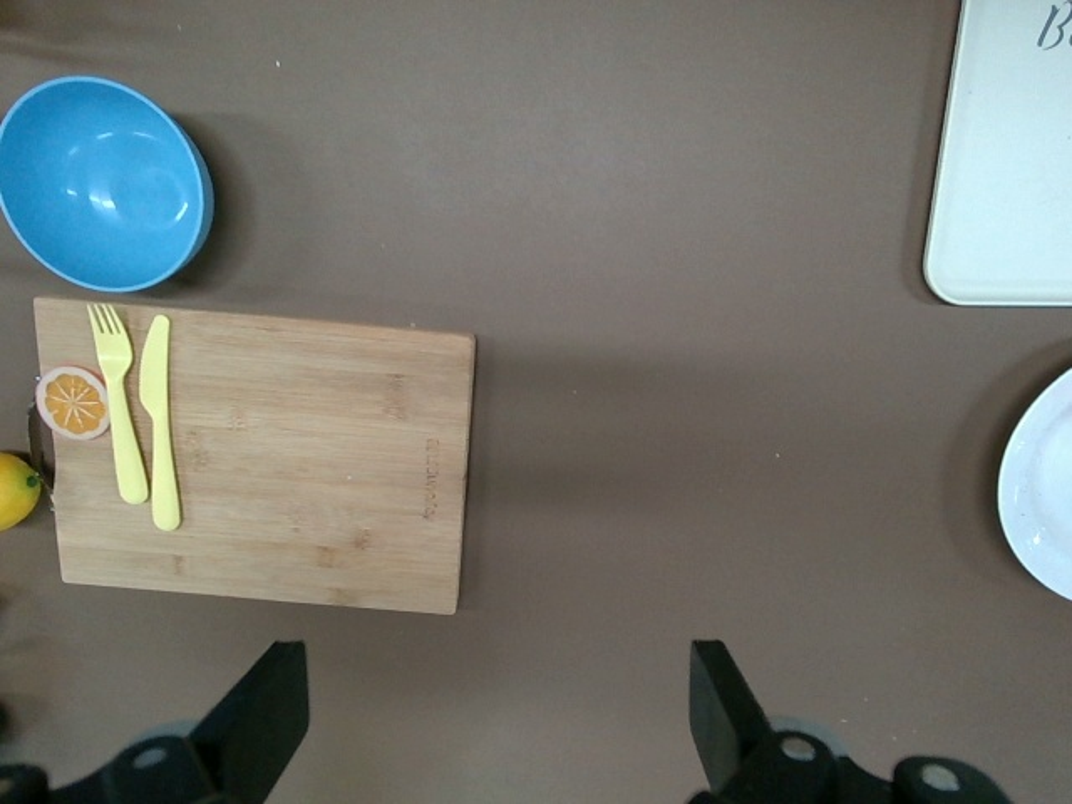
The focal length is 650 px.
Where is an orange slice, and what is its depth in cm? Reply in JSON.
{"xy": [72, 397], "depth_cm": 49.1}
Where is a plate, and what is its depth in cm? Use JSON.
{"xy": [1035, 464], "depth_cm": 52.8}
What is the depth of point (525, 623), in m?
0.564
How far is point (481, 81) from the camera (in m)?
0.460
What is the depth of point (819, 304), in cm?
50.2
